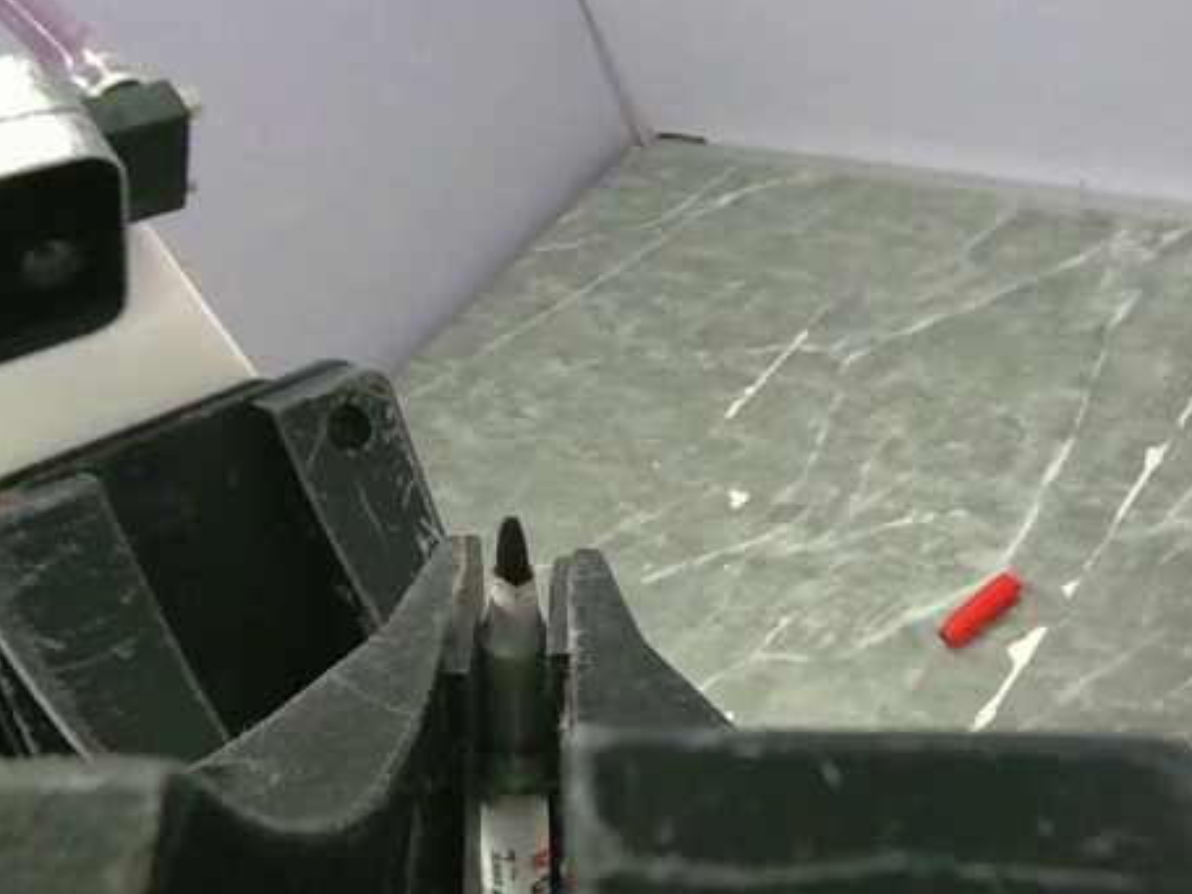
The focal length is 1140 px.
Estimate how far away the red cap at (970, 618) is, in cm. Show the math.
Physical size ≈ 4.3 cm
Opposite edges: (944, 642), (1015, 579)
Apparent size = √((1015 - 944)² + (642 - 579)²) = 95 px
Depth = focal length × physical size / apparent size = 1140 × 4.3 / 95 = 51.6 cm
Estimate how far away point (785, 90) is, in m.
0.819
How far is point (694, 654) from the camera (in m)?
0.549
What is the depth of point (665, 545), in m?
0.623
